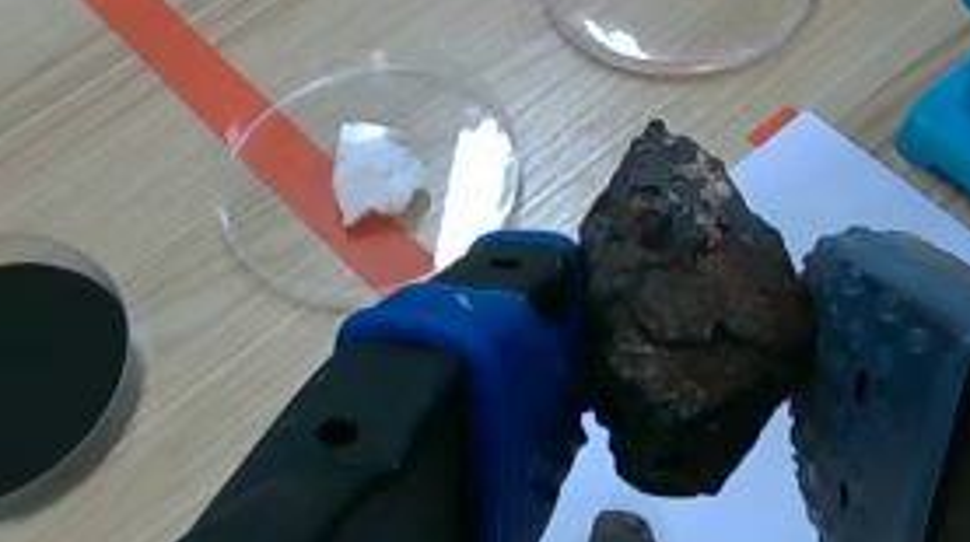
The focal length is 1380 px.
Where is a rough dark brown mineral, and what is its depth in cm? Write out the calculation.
Position in the image: (702, 316)
Edge pixels: (589, 313), (806, 303)
Apparent size = sqrt((806 - 589)^2 + (313 - 303)^2) = 217 px
Actual size: about 2.3 cm
Distance = focal length * actual size / apparent size = 1380 * 2.3 / 217 = 14.6 cm
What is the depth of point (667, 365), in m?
0.14
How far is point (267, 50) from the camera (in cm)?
44.4
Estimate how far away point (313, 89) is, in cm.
43.4
